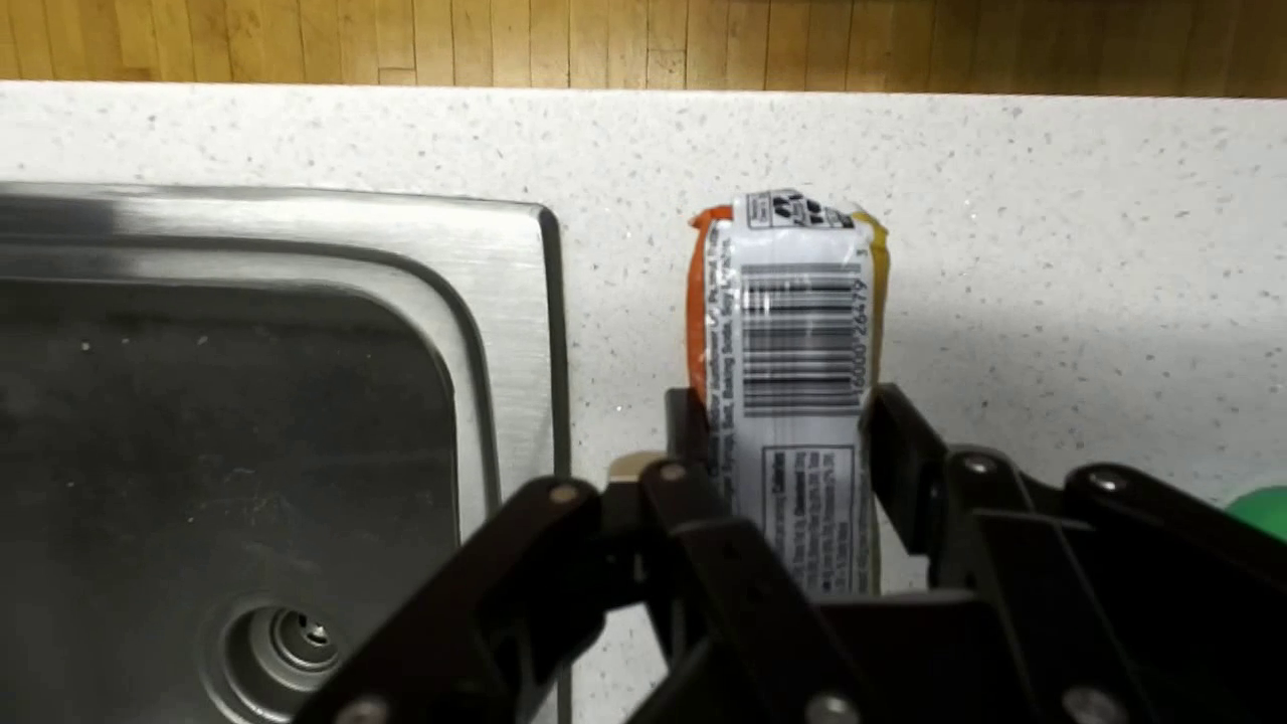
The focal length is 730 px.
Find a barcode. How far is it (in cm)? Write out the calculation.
Position in the image: (801, 330)
Endpoints: (803, 263), (803, 415)
Apparent size = 415 − 263 = 152 px
True size ≈ 3.3 cm
Distance from the camera = focal length × true size ÷ apparent size = 730 × 3.3 ÷ 152 = 15.8 cm
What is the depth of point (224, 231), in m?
0.297
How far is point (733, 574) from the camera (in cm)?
9.0
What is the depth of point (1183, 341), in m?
0.278
